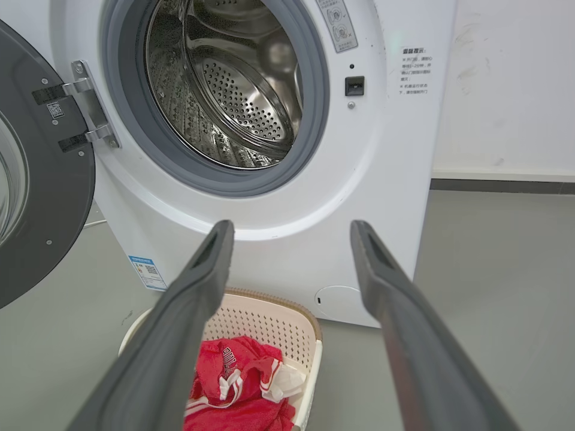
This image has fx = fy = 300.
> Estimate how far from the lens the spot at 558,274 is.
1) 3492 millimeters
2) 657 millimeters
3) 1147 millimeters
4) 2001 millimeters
2
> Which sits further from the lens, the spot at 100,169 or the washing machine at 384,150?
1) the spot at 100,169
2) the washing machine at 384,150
1
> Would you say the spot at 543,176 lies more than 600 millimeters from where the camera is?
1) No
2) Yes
2
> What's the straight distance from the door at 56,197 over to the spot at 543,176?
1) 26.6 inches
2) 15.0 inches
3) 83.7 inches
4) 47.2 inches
4
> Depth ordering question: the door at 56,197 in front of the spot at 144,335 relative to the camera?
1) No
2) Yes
1
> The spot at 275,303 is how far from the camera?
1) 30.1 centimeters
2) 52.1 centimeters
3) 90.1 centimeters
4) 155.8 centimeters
2
